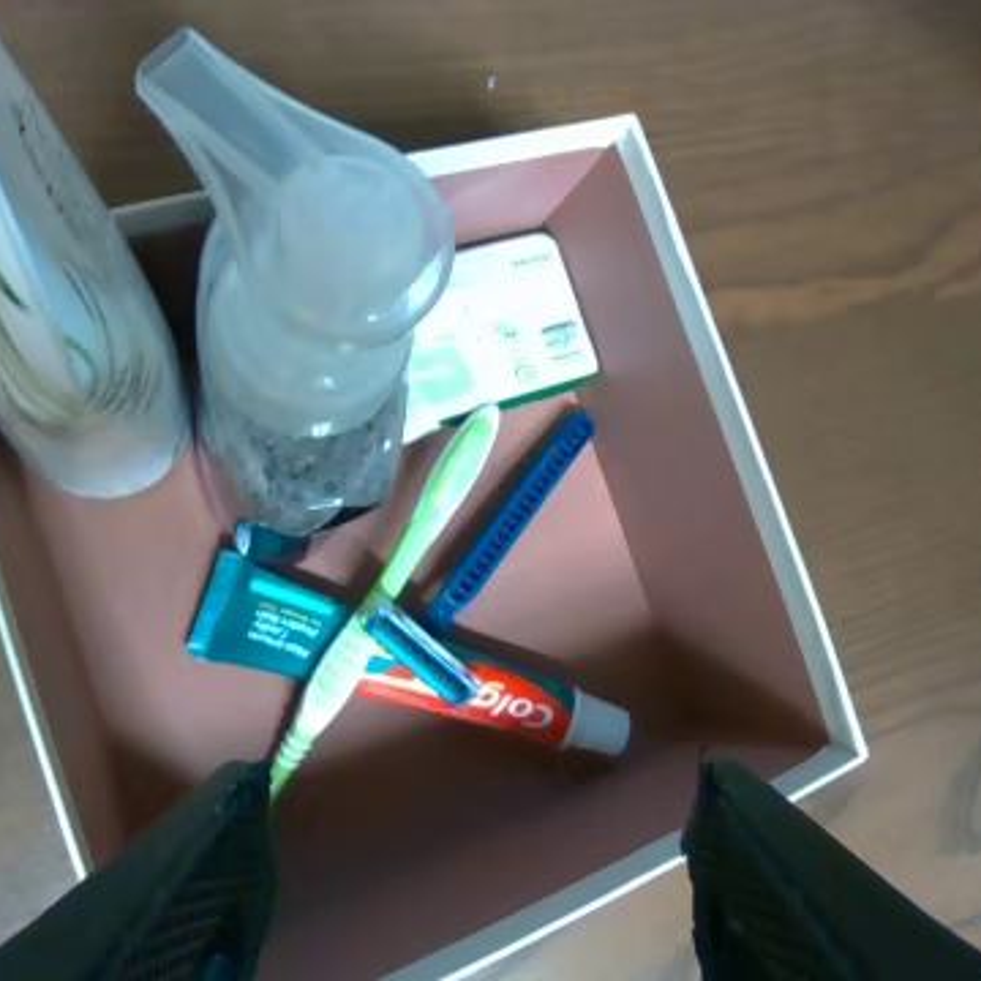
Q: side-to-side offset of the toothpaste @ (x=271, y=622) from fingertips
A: left by 6 cm
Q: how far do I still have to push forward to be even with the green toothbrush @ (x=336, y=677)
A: 15 cm
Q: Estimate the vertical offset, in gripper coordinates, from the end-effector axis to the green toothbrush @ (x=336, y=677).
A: down by 10 cm
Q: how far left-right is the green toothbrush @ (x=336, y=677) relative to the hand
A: left by 4 cm
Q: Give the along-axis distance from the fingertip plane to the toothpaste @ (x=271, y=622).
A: 16 cm
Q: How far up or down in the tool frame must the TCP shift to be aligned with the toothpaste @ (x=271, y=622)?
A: down by 9 cm
